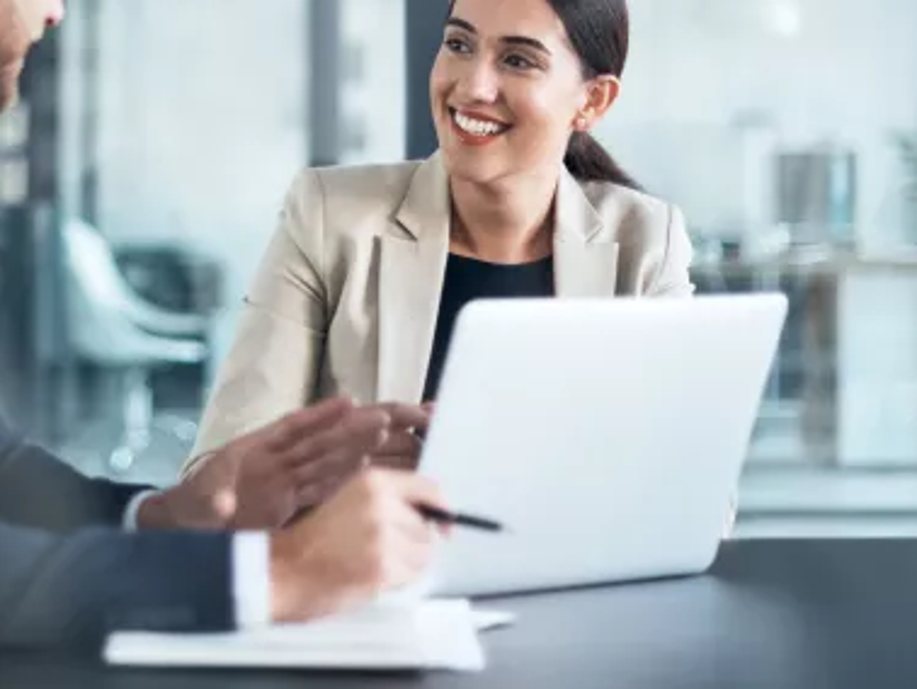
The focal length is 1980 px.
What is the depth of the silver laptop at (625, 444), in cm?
189.1
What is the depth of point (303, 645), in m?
1.706
